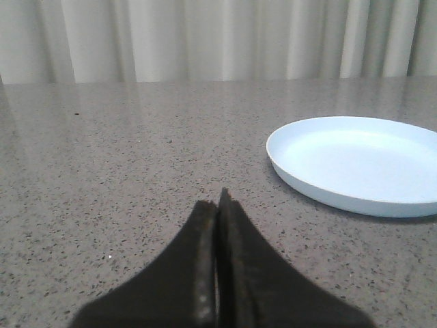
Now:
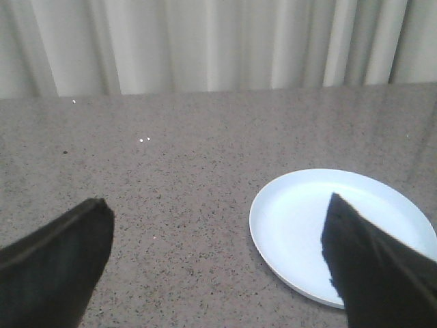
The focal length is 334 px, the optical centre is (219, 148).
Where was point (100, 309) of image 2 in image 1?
[98, 214]
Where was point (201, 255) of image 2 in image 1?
[213, 179]
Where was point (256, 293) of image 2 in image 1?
[274, 206]
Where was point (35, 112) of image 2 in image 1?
[51, 91]
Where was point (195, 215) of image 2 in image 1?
[207, 153]
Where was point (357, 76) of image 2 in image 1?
[374, 69]
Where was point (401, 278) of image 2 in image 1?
on the gripper
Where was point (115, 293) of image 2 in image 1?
[116, 203]
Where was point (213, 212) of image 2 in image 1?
[226, 152]
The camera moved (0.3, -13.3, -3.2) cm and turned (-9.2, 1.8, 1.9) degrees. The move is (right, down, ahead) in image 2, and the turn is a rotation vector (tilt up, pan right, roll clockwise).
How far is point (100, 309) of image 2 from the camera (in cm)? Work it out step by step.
Same point in image 1: (98, 214)
Lens distortion: small
Corrected for the turn = (98, 214) rotated by (9.2, -1.8, -1.9) degrees = (90, 164)
Shift in y = 164 - 309 = -145 px
Pixels from centre = 164 - 148 = 16 px
Depth = (focal length * move down - pixels from centre * move ahead) / shift = (334 * (-13.3) - 16 * (-3.2)) / (-145) = (-4442.2 - (-51.2)) / (-145) = -4391 / (-145) = 30.3 cm
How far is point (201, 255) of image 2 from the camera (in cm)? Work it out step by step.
Same point in image 1: (213, 179)
Lens distortion: small
Corrected for the turn = (213, 179) rotated by (9.2, -1.8, -1.9) degrees = (203, 126)
Shift in y = 126 - 255 = -129 px
Pixels from centre = 126 - 148 = -22 px
Depth = (focal length * move down - pixels from centre * move ahead) / shift = (334 * (-13.3) - (-22) * (-3.2)) / (-129) = (-4442.2 - 70.4) / (-129) = -4512.6 / (-129) = 35.0 cm
